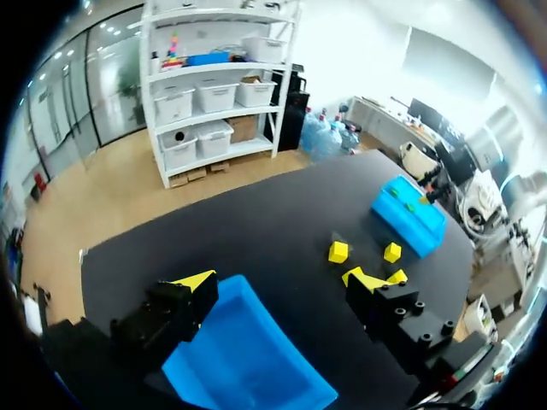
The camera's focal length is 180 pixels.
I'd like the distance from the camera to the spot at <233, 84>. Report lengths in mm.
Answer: 1079 mm
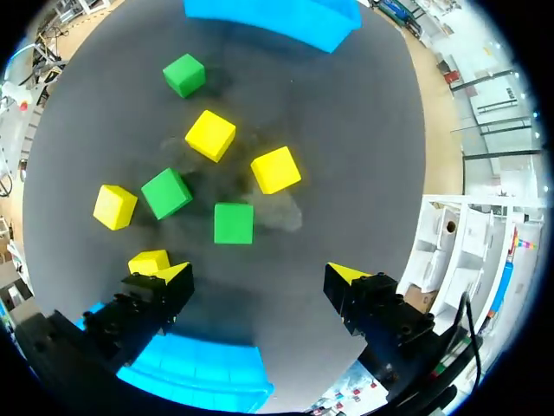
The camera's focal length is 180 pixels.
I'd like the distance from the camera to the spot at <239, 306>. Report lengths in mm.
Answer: 165 mm
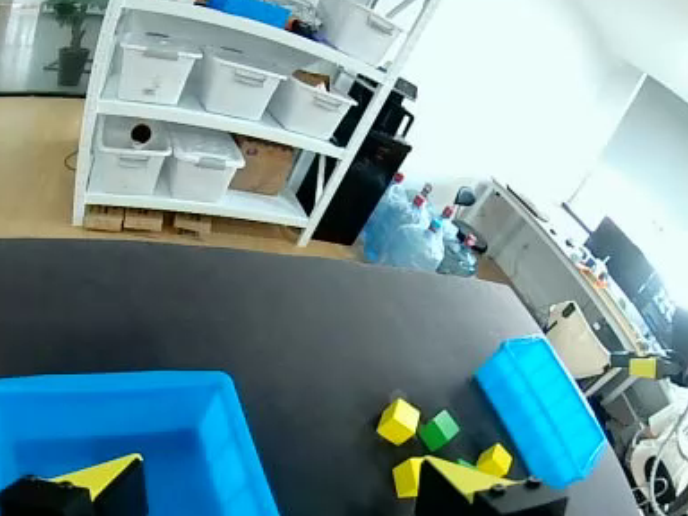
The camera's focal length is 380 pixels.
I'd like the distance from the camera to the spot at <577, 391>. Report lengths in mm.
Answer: 518 mm
